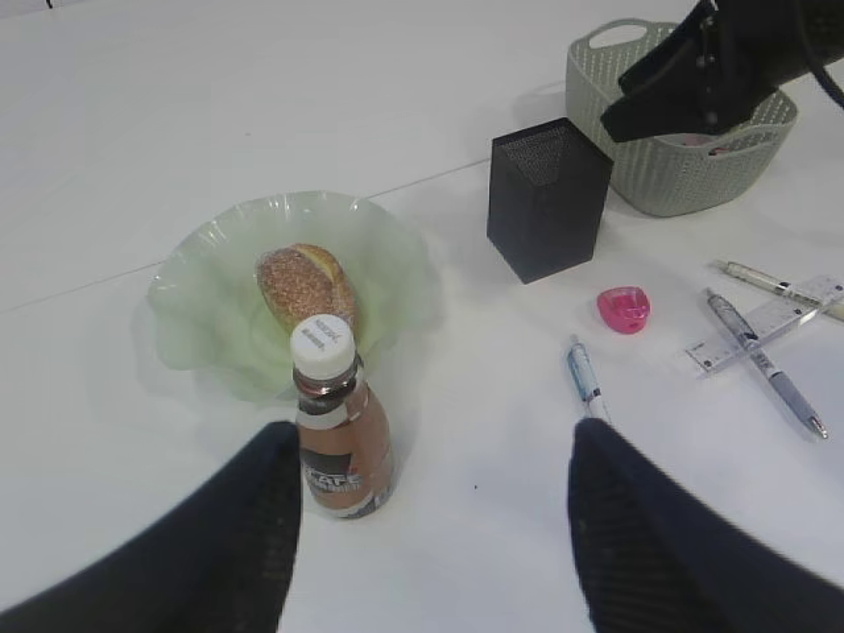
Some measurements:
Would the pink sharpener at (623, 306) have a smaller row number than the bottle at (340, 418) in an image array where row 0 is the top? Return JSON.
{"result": "yes"}
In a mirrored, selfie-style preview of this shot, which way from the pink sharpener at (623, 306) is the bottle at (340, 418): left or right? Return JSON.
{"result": "right"}
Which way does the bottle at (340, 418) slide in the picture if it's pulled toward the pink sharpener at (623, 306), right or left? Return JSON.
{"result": "right"}
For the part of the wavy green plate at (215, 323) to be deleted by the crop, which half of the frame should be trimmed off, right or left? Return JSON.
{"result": "left"}
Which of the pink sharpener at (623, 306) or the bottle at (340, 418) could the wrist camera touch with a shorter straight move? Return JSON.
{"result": "the bottle"}
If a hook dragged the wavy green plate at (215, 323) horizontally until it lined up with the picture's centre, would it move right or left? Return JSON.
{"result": "right"}
